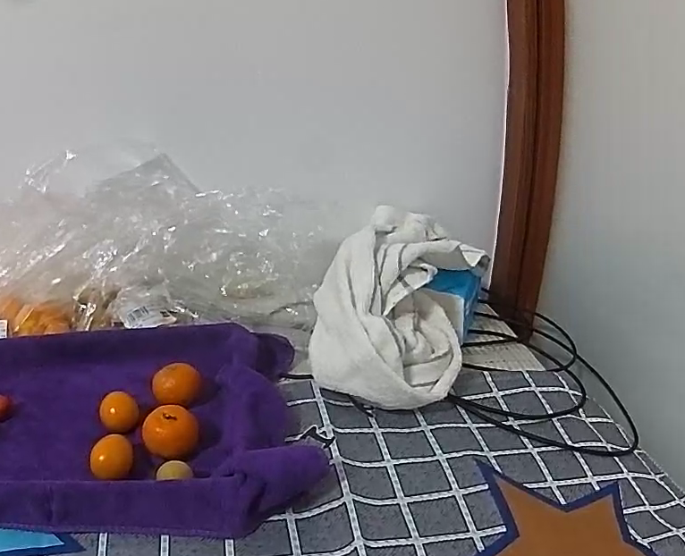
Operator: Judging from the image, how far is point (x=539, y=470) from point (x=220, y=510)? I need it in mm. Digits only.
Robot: 250
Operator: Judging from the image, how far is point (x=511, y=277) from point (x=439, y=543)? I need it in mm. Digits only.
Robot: 457
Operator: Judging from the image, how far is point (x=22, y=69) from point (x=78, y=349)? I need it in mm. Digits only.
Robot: 328
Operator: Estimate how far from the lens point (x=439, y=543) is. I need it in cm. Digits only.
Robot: 32.5
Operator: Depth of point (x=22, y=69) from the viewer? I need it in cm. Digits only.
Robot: 51.0
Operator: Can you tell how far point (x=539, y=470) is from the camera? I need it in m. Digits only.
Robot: 0.400
